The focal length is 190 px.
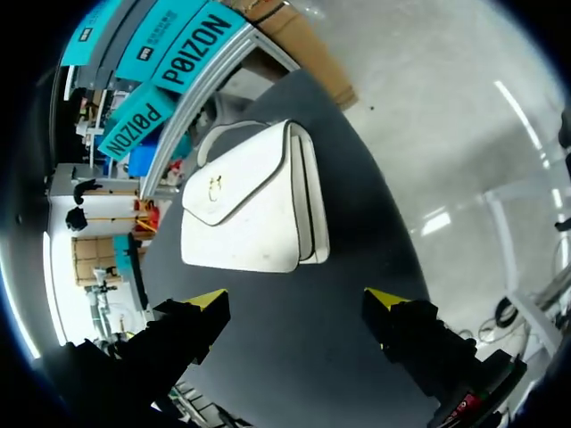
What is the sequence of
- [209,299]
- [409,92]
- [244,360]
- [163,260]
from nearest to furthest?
[209,299]
[244,360]
[163,260]
[409,92]

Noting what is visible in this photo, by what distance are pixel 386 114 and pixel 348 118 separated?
21.6 cm

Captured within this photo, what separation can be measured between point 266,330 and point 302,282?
105mm

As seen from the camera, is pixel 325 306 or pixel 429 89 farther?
pixel 429 89

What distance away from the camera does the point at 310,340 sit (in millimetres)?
194

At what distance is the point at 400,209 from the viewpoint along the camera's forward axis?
2.527 ft

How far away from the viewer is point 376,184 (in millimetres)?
157

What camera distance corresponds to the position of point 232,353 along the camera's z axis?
11.34 inches

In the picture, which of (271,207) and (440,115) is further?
(440,115)

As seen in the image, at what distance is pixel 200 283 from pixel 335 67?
0.925m

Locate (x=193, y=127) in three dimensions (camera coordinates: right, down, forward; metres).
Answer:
(-0.731, -0.674, 1.082)

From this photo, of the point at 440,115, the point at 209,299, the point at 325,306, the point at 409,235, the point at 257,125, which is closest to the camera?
the point at 209,299

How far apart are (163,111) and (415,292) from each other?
0.810 meters

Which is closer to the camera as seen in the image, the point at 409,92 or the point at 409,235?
the point at 409,235

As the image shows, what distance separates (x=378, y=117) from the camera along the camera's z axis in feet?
2.618

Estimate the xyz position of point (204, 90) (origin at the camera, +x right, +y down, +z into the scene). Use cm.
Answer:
(-31.0, -44.8, 47.5)

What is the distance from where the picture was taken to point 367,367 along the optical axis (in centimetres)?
15.2

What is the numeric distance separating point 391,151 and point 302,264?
2.719 feet

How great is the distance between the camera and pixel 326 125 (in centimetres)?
18.1

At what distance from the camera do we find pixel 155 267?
563 mm

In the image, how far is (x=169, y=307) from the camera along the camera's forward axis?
0.071m

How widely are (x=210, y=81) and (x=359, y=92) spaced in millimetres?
797

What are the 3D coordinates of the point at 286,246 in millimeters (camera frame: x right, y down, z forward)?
(-7, 18, 137)
